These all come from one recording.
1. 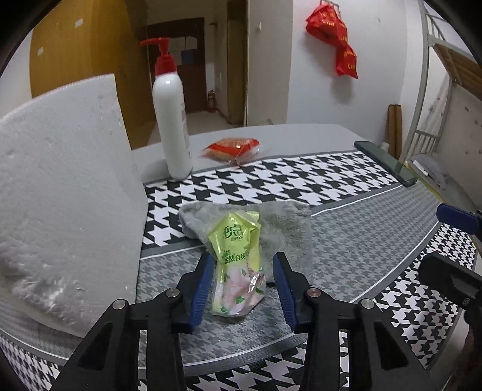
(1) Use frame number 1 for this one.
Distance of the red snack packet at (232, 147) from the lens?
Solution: About 0.273 metres from the camera.
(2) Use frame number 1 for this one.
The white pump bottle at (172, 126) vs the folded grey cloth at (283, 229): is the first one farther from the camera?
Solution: Yep.
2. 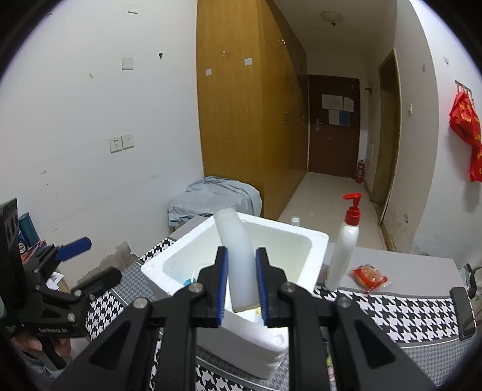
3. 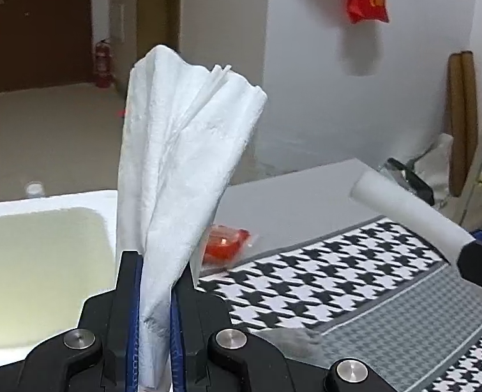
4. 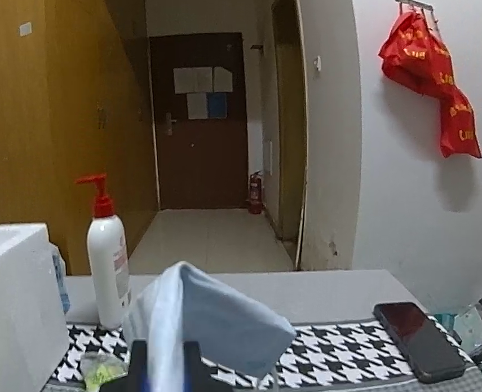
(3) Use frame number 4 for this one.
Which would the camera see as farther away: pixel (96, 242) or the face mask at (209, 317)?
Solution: Pixel (96, 242) sits farther back.
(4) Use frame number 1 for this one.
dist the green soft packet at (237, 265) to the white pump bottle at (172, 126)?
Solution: My estimate is 0.179 metres.
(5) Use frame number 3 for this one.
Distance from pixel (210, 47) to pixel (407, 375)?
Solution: My estimate is 1.649 metres.
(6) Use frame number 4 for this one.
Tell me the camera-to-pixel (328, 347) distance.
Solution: It's roughly 0.383 metres from the lens.
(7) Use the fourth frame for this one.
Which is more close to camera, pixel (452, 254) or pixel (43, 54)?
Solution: I'd say pixel (43, 54).
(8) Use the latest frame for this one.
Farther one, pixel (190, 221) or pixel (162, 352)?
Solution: The farther one is pixel (190, 221).
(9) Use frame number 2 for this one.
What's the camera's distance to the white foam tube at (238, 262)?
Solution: Estimated at 0.116 metres.
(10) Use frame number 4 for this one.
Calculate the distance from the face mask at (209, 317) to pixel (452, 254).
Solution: Somewhere around 1.670 metres.
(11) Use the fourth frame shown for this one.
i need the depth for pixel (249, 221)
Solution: Maybe 3.543 metres.
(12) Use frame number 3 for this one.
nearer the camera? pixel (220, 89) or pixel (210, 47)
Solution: I'd say pixel (220, 89).
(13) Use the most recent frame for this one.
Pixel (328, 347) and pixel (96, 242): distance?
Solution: Approximately 0.310 metres.
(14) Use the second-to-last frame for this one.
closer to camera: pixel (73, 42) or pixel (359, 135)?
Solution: It's pixel (359, 135).
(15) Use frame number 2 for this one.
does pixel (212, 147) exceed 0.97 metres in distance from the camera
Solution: Yep.
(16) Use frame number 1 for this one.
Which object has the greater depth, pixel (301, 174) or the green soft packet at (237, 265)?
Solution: Pixel (301, 174) is further away.
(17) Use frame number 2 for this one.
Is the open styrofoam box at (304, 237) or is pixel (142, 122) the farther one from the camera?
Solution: Farther: pixel (142, 122)
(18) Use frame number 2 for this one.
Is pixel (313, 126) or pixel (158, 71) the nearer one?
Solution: Pixel (158, 71) sits closer.
